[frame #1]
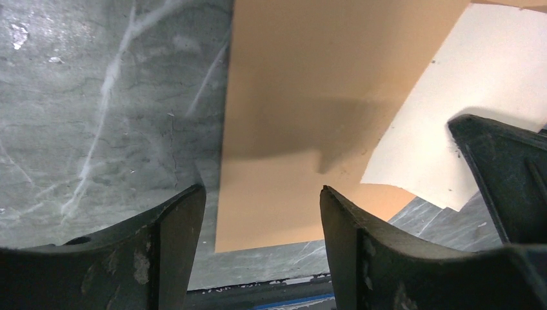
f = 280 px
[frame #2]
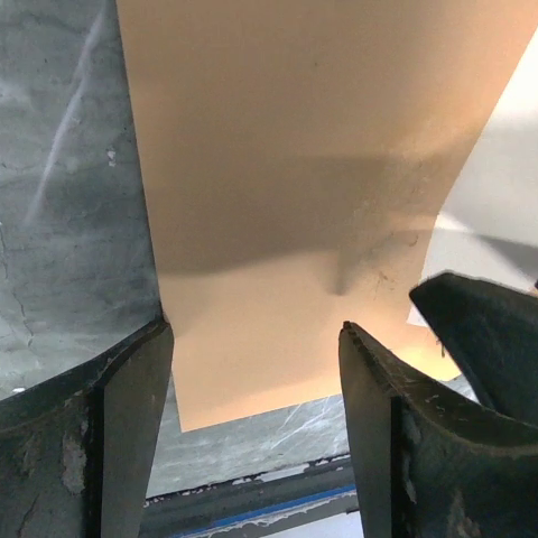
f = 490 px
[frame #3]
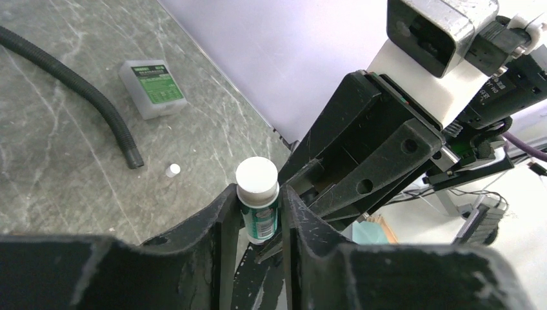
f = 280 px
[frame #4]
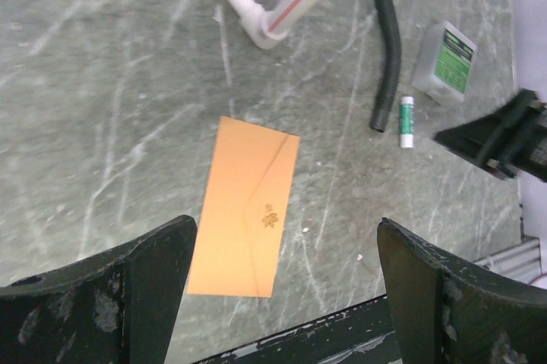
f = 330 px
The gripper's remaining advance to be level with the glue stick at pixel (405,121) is 33 cm.
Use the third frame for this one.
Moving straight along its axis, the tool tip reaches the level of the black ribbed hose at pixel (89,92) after 28 cm.
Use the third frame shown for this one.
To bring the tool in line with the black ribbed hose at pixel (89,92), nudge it left.
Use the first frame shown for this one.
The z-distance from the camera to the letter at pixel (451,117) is 15 cm.
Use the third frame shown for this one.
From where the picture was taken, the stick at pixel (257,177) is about 12 cm away.
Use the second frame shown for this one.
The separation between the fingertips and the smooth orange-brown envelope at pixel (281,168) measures 5 cm.
